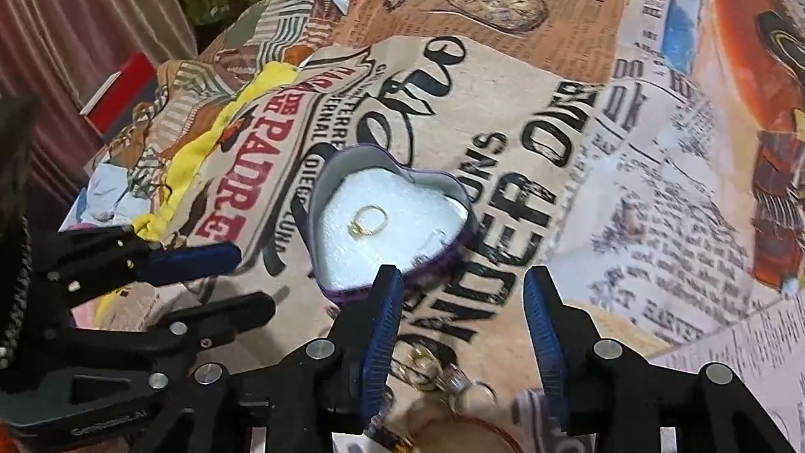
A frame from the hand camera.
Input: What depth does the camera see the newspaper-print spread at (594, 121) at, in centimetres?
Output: It's roughly 27.7 cm from the lens.
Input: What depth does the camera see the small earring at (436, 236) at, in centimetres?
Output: It's roughly 22.1 cm from the lens.
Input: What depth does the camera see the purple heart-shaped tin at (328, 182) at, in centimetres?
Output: It's roughly 23.9 cm from the lens.
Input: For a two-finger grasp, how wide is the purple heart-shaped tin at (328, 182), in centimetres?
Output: Around 10.0 cm across.
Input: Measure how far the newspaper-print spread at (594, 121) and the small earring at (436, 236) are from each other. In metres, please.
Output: Straight line: 0.151 m.
